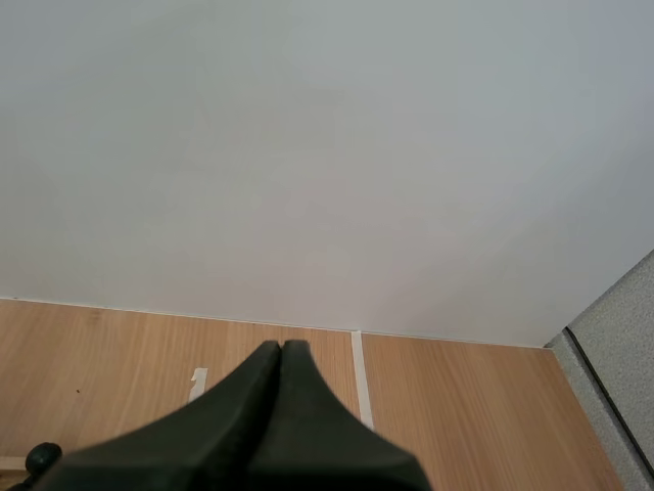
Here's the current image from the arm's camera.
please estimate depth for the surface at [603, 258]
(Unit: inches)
Approx. 15.5 in.
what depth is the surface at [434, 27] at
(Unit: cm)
Approx. 23.4 cm.
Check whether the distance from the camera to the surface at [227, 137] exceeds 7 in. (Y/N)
Y.
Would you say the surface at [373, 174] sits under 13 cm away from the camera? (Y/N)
N.
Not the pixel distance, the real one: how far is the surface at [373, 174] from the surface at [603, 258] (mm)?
Approx. 265 mm.
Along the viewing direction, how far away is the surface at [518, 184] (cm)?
Approx. 32.2 cm.
